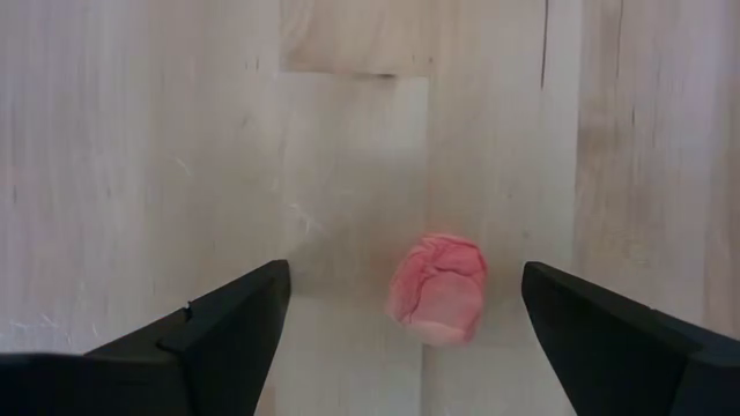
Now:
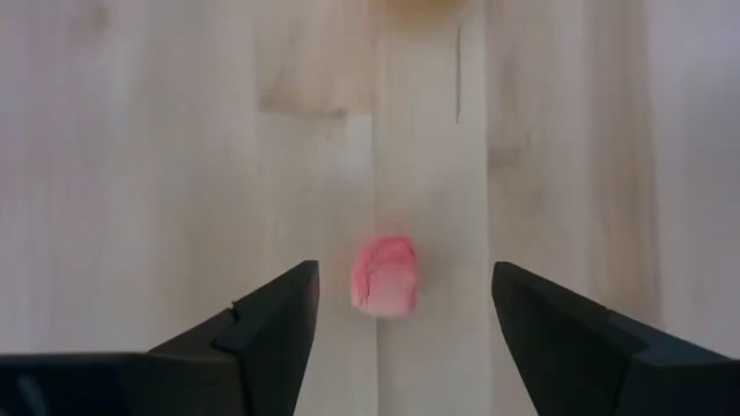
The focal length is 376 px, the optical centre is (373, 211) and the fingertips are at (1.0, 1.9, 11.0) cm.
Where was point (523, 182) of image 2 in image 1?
[623, 176]
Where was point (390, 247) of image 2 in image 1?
[448, 252]
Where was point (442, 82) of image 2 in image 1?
[524, 36]
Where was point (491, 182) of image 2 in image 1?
[582, 174]
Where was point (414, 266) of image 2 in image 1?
[479, 280]
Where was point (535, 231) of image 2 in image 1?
[638, 244]
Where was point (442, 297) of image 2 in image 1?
[512, 326]
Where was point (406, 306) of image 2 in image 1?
[463, 330]
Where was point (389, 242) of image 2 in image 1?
[446, 244]
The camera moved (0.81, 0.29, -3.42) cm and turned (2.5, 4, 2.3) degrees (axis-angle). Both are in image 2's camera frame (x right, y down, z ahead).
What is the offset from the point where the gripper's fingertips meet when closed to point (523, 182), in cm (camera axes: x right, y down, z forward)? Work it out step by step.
In image 1: (623, 176)
Lens distortion: small
With the camera's turn undone = (623, 176) rotated by (-2.5, -4, -2.3) degrees = (585, 185)
Shift in x = 585 - 523 = 62 px
Pixels from centre = 585 - 373 = 212 px
Depth = (focal length * move right - pixels from centre * move ahead) / shift = (376 * 0.81 - 212 * (-3.42)) / 62 = (304.56 - (-725.04)) / 62 = 1029.6 / 62 = 16.6 cm
Right of the camera = (x - centre x) * depth / focal length = (523 - 373) * 16.6 / 376 = 6.6 cm
Down from the camera = (y - centre y) * depth / focal length = (182 - 211) * 16.6 / 376 = -1.3 cm
From the fingertips = (right, down, depth) - fingertips = (6.6, -1.3, 16.6) - (1.0, 1.9, 11.0) = (5.6, -3.2, 5.6) cm
Between the fingers? no
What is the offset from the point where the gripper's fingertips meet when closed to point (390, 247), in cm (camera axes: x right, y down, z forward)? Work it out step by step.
In image 1: (448, 252)
Lens distortion: small
With the camera's turn undone = (448, 252) rotated by (-2.5, -4, -2.3) degrees = (423, 266)
Shift in x = 423 - 390 = 33 px
Pixels from centre = 423 - 373 = 50 px
Depth = (focal length * move right - pixels from centre * move ahead) / shift = (376 * 0.81 - 50 * (-3.42)) / 33 = (304.56 - (-171)) / 33 = 475.56 / 33 = 14.4 cm
Right of the camera = (x - centre x) * depth / focal length = (390 - 373) * 14.4 / 376 = 0.7 cm
Down from the camera = (y - centre y) * depth / focal length = (247 - 211) * 14.4 / 376 = 1.4 cm
From the fingertips = (right, down, depth) - fingertips = (0.7, 1.4, 14.4) - (1.0, 1.9, 11.0) = (-0.3, -0.5, 3.4) cm
Between the fingers? no
